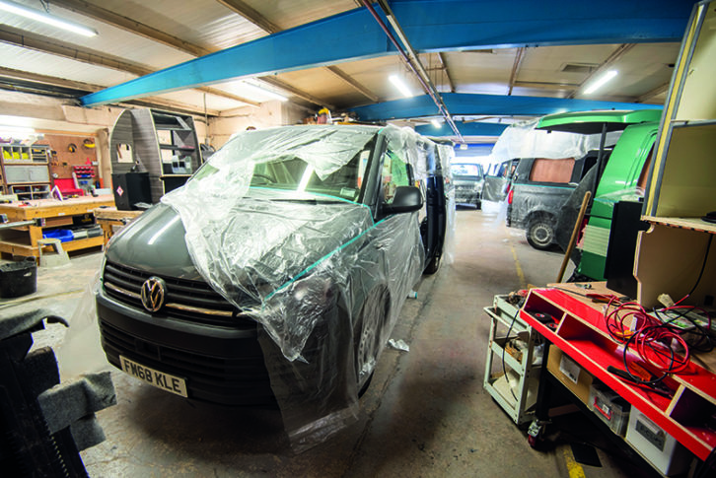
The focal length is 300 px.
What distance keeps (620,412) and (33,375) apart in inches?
73.8

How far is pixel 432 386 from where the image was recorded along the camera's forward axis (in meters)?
2.15

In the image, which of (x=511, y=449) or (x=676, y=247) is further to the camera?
(x=511, y=449)

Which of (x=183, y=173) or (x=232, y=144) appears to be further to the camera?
(x=183, y=173)

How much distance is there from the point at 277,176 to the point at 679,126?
2113mm

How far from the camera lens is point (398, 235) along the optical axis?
2322 millimetres

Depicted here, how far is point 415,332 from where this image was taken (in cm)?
288

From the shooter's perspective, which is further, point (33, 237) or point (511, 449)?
point (33, 237)

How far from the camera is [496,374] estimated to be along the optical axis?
86.7 inches

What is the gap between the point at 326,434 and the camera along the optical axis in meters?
1.48

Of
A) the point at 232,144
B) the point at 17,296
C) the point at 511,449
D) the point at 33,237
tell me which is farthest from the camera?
the point at 33,237

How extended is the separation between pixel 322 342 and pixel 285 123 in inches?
357

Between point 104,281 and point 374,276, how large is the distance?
1532 mm

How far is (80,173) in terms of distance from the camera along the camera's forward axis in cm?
880

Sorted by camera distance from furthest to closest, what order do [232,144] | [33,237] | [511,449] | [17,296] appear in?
1. [33,237]
2. [17,296]
3. [232,144]
4. [511,449]

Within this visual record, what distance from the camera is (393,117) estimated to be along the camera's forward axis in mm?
9562

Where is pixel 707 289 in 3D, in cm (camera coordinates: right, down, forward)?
(170, 24, 147)

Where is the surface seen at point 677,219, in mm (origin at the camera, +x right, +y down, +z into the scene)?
(1317, -81, 1253)

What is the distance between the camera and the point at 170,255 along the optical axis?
59.4 inches

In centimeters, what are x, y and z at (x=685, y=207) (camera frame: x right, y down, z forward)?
(143, -14, 132)

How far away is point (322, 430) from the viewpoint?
1.48m

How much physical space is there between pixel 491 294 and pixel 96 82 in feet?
32.8

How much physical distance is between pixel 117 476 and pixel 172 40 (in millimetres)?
6414
